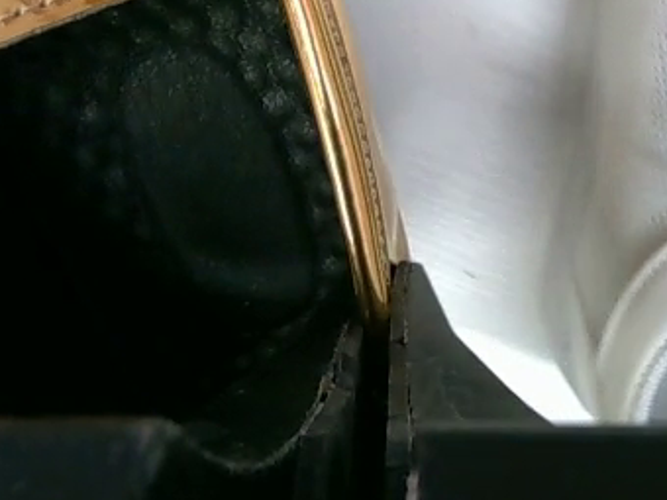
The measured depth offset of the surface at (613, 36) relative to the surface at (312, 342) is 0.07 metres.
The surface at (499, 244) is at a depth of 0.24 metres.
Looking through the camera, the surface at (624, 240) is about 0.17 metres away.
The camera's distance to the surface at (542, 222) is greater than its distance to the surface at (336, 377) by 0.14 metres.
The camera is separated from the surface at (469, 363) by 0.10 metres.
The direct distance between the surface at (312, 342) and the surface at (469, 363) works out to 0.02 metres.
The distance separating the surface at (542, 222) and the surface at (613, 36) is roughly 0.08 metres.
